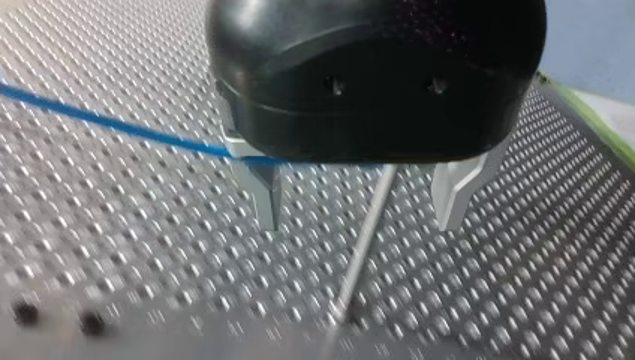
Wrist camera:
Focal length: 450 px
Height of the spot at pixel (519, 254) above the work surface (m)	0.000
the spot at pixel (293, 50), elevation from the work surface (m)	0.176
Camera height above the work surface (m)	0.201
